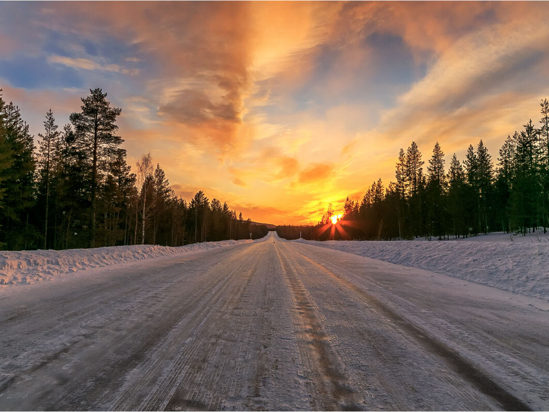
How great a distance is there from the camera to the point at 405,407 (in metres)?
2.06

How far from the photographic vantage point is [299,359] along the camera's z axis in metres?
2.83

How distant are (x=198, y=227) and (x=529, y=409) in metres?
73.3

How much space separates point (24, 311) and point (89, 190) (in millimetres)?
20706

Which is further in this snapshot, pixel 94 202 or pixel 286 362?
pixel 94 202

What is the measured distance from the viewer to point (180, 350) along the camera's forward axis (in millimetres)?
3027

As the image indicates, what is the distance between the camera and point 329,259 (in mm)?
14699

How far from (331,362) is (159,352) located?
2.02 meters

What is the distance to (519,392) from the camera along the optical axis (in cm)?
236

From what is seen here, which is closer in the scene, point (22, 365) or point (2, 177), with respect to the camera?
point (22, 365)

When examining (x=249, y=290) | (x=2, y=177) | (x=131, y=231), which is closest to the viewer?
(x=249, y=290)

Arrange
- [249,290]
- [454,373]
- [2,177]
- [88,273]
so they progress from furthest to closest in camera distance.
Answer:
[2,177], [88,273], [249,290], [454,373]

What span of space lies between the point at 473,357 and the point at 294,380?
2.25m

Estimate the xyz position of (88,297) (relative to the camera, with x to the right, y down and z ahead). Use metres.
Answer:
(-4.16, 2.05, 5.49)

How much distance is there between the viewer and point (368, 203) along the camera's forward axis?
74410 mm

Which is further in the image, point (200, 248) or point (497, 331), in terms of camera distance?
point (200, 248)

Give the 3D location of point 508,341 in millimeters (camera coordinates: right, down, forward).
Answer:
(3256, 1899, 3564)

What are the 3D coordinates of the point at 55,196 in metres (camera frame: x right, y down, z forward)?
(-26.34, -1.07, 29.38)

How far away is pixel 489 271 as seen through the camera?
28.8 ft

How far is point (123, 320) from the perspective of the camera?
4000 mm

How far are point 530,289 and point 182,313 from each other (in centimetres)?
896

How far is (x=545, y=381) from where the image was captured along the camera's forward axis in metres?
2.60

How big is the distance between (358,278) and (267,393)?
698 cm
